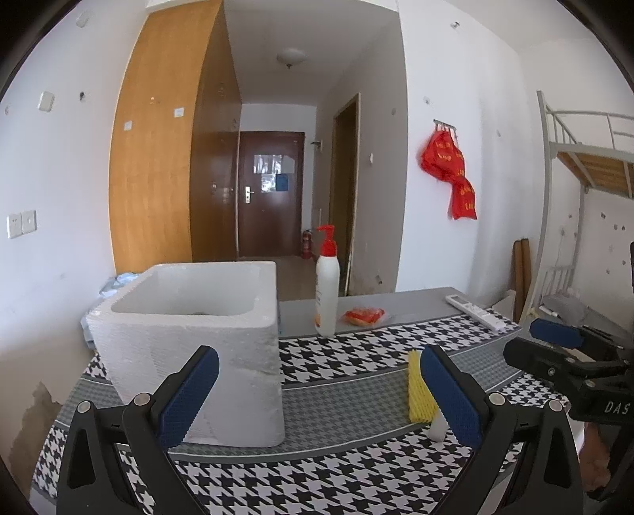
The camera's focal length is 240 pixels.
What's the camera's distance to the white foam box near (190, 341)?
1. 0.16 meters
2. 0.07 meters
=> 1
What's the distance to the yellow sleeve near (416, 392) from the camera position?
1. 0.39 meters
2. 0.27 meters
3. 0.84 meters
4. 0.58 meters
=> 2
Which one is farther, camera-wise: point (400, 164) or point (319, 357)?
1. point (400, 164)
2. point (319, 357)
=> 1
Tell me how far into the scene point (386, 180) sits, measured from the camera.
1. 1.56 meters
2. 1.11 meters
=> 1
